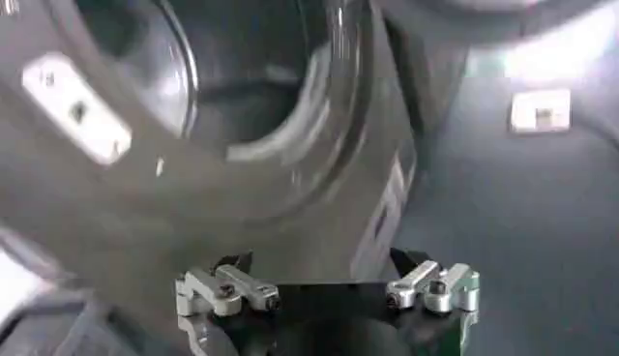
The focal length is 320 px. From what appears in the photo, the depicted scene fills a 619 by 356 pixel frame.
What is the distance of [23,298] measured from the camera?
67.9 centimetres

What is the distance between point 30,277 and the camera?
69.9 cm

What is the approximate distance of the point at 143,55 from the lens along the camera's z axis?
836mm

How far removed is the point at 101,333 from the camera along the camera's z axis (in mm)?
569

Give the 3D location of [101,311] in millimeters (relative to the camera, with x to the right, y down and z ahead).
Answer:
(-376, 231, 568)

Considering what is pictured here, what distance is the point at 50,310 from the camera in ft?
2.00

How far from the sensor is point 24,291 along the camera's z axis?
68.2 centimetres

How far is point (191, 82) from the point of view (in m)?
0.90

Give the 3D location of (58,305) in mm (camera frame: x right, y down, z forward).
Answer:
(-484, 236, 609)

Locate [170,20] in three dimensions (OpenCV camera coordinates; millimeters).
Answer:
(-358, -413, 812)

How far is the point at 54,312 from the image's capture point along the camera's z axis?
0.61 meters

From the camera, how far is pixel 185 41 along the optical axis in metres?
0.84
